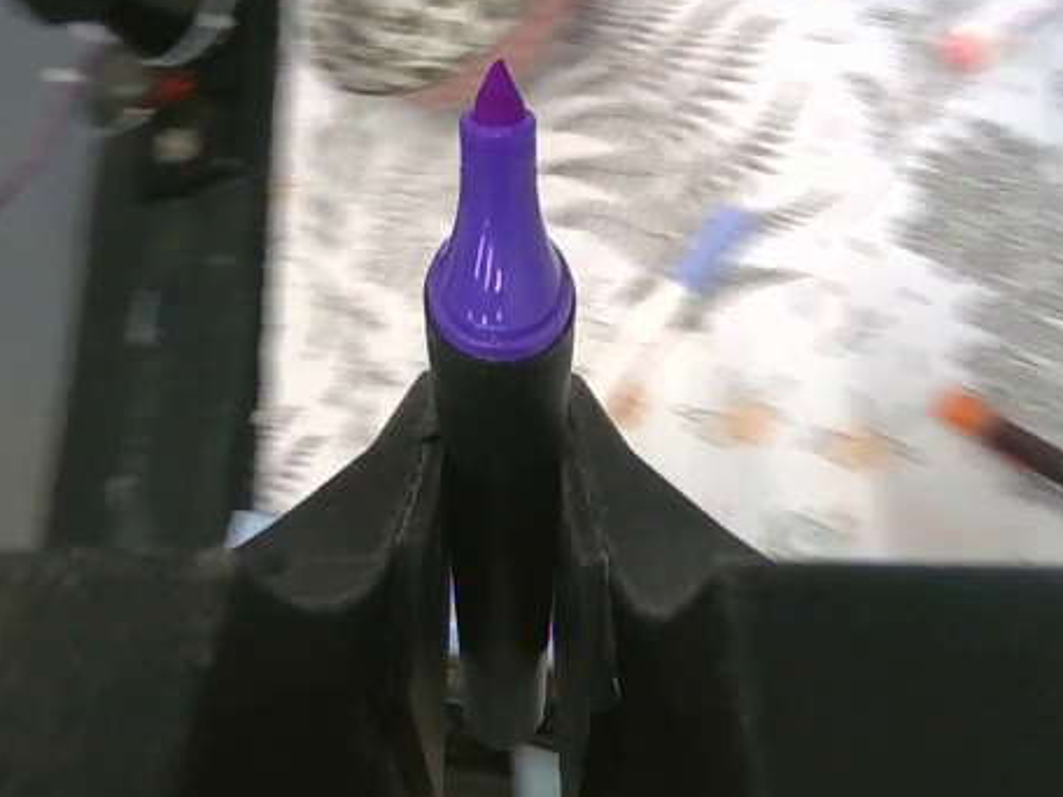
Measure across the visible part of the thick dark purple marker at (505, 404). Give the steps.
Real size ~ 1.5 cm
Opposite edges: (437, 404), (567, 404)
Size in the image = 567 - 437 = 130 px
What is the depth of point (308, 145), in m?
0.419
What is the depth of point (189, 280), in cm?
43.0
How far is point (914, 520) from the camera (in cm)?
24.8
